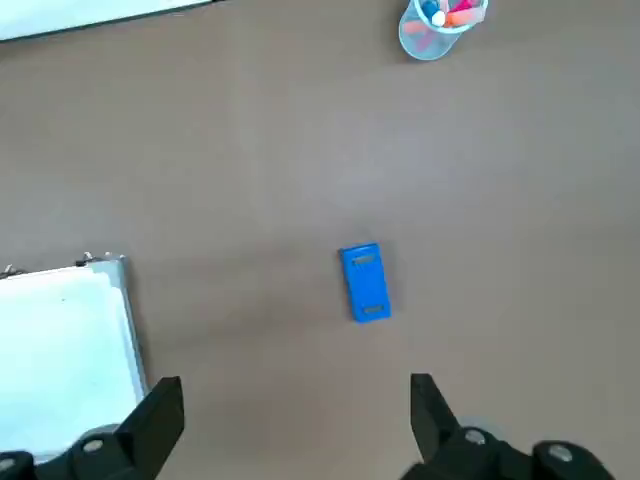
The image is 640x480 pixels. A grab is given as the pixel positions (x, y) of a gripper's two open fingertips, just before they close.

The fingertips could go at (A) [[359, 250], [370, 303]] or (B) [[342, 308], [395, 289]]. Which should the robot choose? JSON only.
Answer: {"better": "B", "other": "too_narrow"}

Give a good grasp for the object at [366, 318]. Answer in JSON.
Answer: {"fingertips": [[341, 286], [389, 276]]}

